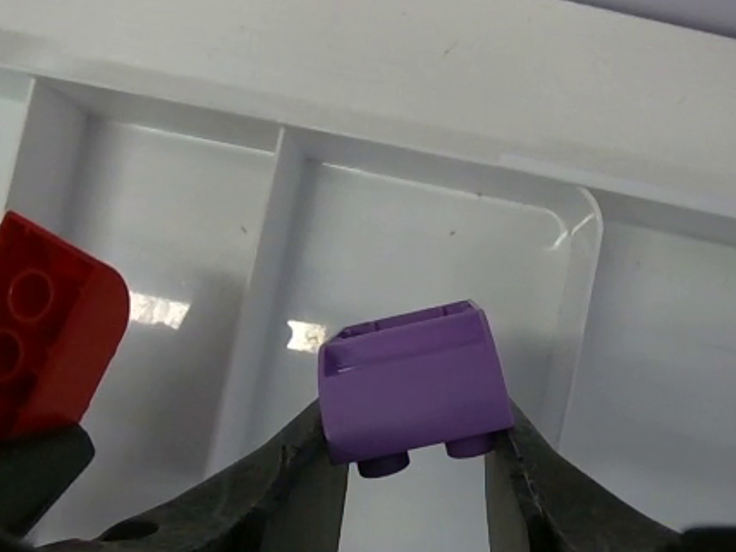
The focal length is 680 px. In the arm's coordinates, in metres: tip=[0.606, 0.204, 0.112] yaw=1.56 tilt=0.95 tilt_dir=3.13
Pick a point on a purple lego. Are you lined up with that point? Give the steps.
Purple lego: at (410, 380)
Going straight down, the gripper lands at: (415, 408)
Gap right in the picture ≈ 0.000 m
Gap up in the picture ≈ 0.006 m
Picture right, in the arm's axes = (cos(yaw), sin(yaw)) = (cos(1.56), sin(1.56)) = (0.011, 1.000)
Picture up, in the arm's axes = (-sin(yaw), cos(yaw)) = (-1.000, 0.011)
Move = gap right * picture right + gap up * picture up = 0.000 * (0.011, 1.000) + 0.006 * (-1.000, 0.011) = (-0.006, 0.000) m
Target = tip + move = (0.606, 0.204) + (-0.006, 0.000) = (0.600, 0.204) m
Length of the move = sqrt((-0.006)^2 + 0.000^2) = 0.006 m
Lined up (within 0.02 m)? 0.006 < 0.02, so yes
